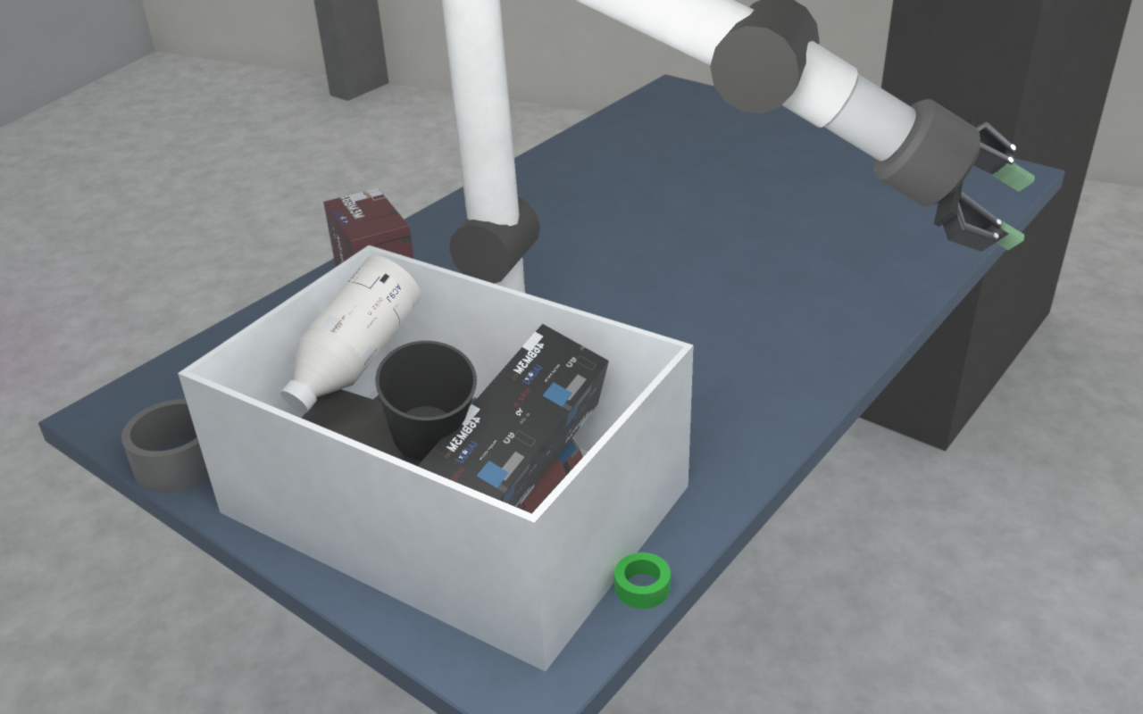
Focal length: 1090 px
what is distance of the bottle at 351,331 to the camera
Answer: Around 39.2 in.
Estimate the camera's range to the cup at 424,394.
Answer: 38.1 in, roughly.
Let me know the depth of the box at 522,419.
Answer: That's 37.0 in.
